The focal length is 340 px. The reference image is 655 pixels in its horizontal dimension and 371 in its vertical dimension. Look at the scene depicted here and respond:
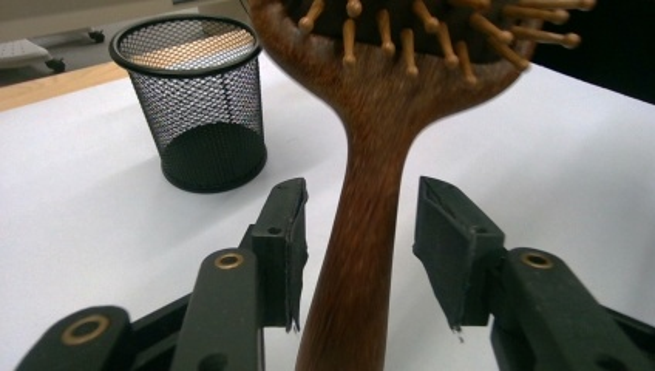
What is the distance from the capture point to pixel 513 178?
0.911 ft

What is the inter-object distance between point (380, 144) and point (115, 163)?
258mm

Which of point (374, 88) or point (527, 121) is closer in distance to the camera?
point (374, 88)

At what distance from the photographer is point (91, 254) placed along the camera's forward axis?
0.676 ft

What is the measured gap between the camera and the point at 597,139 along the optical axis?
324 millimetres

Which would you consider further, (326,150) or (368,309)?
(326,150)

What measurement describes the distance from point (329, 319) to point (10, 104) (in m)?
0.43

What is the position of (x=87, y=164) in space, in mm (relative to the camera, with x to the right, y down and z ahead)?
(-190, -17, 262)

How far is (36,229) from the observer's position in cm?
21.6

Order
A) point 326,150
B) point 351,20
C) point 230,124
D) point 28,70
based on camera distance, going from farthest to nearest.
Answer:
point 28,70, point 326,150, point 230,124, point 351,20

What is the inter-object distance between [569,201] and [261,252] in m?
0.28

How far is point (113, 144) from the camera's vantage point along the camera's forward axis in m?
0.28

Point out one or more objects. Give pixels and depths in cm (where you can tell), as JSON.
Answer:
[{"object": "handle", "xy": [363, 209], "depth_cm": 8.4}, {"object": "black mesh cup", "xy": [189, 101]}]

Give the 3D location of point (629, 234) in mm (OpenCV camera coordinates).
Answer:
(218, 35, 241)

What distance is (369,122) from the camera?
0.08 meters

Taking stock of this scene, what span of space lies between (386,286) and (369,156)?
0.110ft

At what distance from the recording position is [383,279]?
0.279 ft

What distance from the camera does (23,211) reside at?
227 mm
